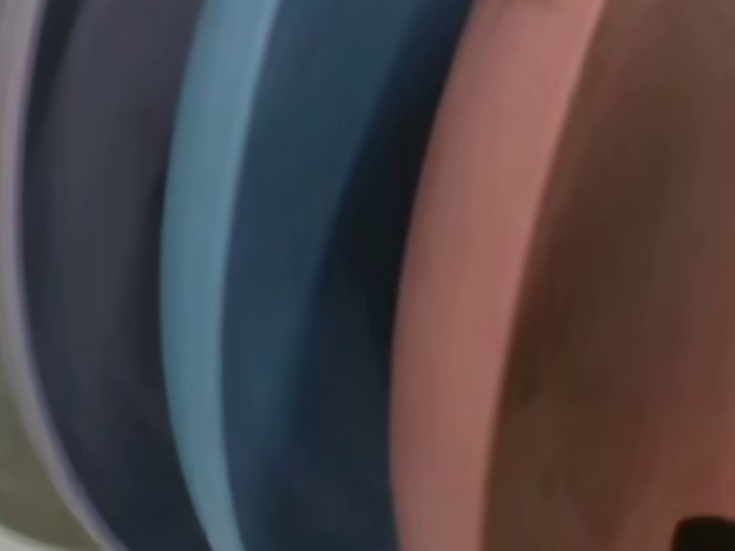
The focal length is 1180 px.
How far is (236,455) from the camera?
17.7cm

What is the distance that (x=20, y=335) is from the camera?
0.18 metres

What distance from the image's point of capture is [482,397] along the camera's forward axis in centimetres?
14.5

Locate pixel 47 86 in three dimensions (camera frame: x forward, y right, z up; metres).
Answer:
(0.174, -0.047, 0.028)

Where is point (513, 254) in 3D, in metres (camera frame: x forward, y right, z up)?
(0.139, 0.017, 0.002)

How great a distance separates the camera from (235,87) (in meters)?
0.16

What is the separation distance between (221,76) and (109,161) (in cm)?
3.8

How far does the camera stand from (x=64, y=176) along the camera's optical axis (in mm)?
183

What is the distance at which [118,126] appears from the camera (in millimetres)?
190

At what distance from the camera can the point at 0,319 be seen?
0.603 feet

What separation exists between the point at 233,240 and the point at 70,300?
42 millimetres

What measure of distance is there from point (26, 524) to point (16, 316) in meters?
0.08

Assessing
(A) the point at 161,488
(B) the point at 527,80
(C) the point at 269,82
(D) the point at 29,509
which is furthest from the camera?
(D) the point at 29,509

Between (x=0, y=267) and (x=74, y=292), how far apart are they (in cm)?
1.5

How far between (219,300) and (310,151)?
2.5cm

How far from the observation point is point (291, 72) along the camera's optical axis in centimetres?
16.2

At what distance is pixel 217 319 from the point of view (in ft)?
0.54

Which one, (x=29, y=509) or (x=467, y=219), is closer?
(x=467, y=219)

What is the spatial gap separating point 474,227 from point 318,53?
3.9cm

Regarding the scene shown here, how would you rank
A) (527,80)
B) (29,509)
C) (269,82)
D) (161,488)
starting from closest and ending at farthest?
(527,80)
(269,82)
(161,488)
(29,509)

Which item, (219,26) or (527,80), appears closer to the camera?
(527,80)

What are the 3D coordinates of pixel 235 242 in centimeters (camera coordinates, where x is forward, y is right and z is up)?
(16.3, -1.8, 0.5)
